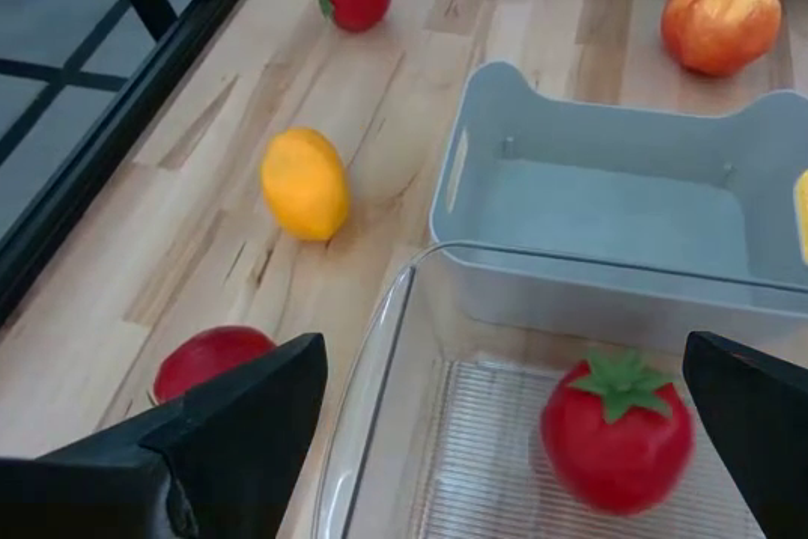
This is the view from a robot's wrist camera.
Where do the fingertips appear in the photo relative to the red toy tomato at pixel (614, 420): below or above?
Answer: above
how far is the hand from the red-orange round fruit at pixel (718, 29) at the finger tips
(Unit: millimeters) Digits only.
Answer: 350
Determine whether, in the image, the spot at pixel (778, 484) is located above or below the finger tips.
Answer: below
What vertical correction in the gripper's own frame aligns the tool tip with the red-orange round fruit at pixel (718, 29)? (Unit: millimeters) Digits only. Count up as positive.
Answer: 101
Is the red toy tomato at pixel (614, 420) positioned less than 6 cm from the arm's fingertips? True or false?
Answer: false
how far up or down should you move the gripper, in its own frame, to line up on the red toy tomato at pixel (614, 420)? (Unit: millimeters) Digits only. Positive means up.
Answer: -71
